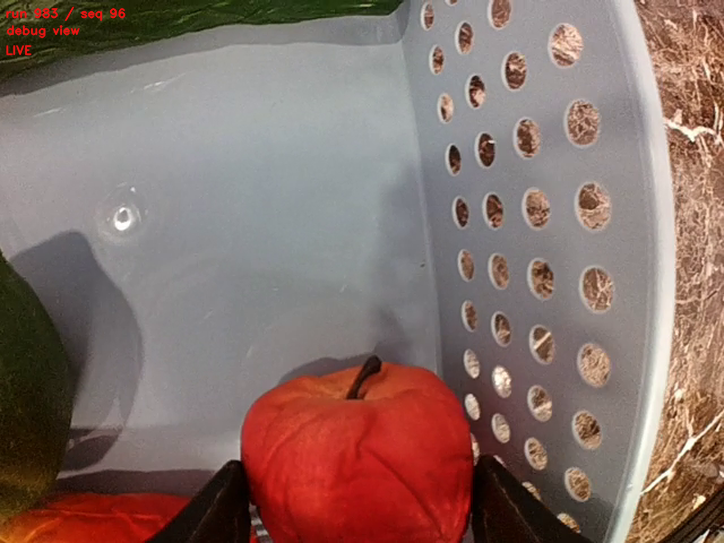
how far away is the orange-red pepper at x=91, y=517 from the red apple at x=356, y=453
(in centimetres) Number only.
8.6

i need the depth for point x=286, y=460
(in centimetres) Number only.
7.6

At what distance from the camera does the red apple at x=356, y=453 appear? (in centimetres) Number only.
7.3

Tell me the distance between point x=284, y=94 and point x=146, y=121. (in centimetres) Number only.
4.4

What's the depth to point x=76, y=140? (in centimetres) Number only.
9.6

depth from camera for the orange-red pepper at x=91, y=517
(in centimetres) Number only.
8.1

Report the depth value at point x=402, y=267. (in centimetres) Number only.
12.3

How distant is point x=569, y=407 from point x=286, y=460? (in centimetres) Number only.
6.1

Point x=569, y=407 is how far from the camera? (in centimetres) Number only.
7.0

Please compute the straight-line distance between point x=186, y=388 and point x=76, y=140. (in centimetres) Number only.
8.7

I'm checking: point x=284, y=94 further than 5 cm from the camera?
Yes.

